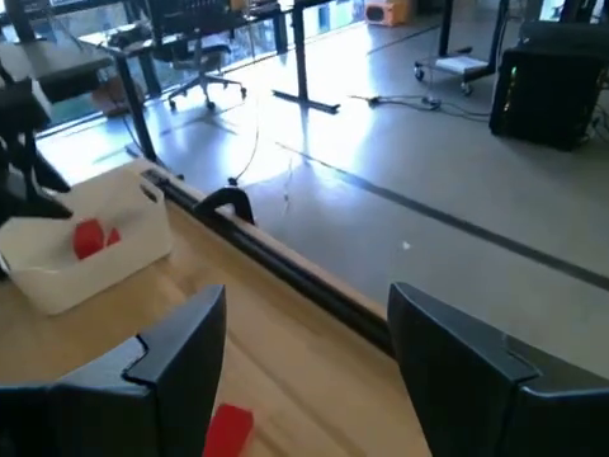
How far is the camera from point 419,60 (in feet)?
13.44

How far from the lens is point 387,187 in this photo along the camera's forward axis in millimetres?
2331

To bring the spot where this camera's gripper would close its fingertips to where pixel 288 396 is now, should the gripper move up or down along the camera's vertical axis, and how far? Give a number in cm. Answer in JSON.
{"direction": "down", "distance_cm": 13.4}

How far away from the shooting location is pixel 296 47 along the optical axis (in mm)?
3274

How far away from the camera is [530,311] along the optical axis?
1.58m

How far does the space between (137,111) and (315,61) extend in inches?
90.29

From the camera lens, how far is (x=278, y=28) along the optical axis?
13.525 ft

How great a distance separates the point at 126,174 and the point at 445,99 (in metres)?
3.15

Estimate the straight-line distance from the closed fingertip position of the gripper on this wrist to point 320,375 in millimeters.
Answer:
307

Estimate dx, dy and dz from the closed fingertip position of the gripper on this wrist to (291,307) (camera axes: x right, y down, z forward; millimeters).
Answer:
(-18, 70, 352)

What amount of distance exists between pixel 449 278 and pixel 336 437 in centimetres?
150.3

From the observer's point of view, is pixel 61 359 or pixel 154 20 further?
pixel 154 20

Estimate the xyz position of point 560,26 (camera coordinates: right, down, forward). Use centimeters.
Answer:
(140.1, -111.7, 236.9)

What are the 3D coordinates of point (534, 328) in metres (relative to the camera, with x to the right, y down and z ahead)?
(0.813, 0.354, 1.519)

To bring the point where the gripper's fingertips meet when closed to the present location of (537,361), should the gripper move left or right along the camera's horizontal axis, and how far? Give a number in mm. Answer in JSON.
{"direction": "right", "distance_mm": 35}

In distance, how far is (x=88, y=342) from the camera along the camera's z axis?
43.4 cm

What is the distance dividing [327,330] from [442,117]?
9.574 feet

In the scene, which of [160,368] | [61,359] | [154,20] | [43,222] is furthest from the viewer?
[154,20]

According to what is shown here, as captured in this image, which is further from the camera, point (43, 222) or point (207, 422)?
point (43, 222)

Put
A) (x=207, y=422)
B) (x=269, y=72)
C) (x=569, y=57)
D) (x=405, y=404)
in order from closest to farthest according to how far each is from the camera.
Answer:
(x=207, y=422) < (x=405, y=404) < (x=569, y=57) < (x=269, y=72)

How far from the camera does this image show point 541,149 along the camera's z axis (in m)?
2.57

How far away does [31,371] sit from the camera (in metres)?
0.41

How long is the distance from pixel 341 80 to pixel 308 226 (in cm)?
218.0

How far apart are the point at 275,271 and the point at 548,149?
2601 mm

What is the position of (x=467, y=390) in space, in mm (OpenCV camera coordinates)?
(28, 28, 73)

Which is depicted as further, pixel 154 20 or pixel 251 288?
pixel 154 20

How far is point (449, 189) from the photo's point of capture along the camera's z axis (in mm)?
2279
